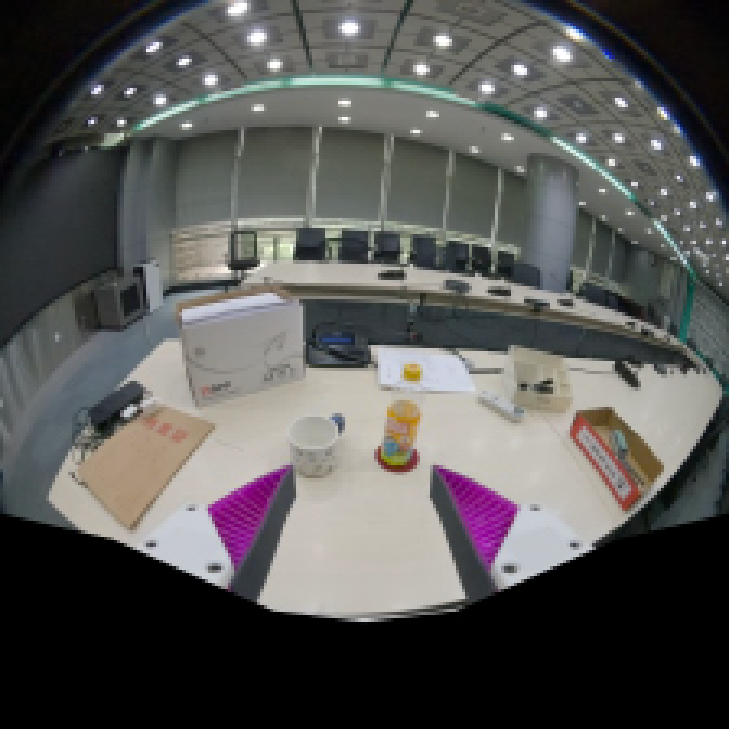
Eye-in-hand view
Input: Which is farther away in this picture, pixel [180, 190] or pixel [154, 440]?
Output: Pixel [180, 190].
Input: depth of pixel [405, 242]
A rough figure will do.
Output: 17 feet.
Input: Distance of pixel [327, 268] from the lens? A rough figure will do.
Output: 8 feet.
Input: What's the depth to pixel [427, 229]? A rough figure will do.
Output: 17 feet.
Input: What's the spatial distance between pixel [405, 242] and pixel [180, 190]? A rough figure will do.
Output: 15 feet.
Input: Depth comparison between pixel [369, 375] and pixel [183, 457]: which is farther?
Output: Pixel [369, 375].
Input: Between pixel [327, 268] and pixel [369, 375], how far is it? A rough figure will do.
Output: 6 feet.
